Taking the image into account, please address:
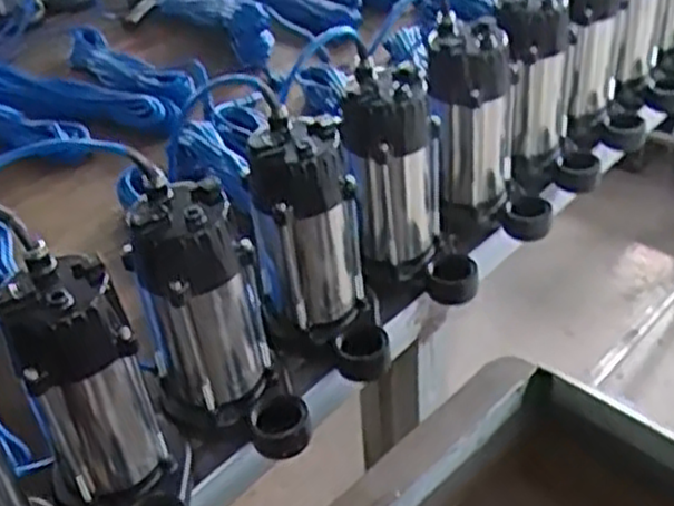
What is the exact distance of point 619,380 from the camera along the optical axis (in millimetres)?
2014

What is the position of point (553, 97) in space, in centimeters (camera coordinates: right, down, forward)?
(27.4, -19.7, 109.3)

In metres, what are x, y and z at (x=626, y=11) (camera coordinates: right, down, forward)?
(0.389, -0.324, 1.157)

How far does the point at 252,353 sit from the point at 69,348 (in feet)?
0.796

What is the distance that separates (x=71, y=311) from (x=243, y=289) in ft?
0.579

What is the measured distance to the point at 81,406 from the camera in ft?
2.543

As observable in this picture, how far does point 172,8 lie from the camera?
161.7 centimetres

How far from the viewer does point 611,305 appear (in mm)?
2141

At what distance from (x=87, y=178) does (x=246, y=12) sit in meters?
0.431

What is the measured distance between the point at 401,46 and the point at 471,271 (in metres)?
0.627

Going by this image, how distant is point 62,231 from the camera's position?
3.895ft

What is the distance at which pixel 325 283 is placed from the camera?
2.882 feet

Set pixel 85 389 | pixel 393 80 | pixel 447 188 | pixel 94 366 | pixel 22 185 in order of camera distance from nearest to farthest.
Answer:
pixel 94 366 < pixel 85 389 < pixel 393 80 < pixel 447 188 < pixel 22 185

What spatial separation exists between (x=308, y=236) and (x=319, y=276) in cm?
5.7

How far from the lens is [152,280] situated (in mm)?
728

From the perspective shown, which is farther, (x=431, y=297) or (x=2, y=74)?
(x=2, y=74)

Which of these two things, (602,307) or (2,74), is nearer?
(2,74)

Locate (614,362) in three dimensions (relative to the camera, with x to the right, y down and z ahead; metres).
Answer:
(0.600, 0.237, 1.872)

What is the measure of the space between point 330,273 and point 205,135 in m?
0.444

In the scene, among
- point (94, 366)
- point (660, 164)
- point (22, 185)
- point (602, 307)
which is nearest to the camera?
point (94, 366)

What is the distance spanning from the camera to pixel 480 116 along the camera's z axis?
3.217ft

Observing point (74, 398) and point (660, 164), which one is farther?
point (660, 164)

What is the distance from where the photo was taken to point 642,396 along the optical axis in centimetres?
197.5
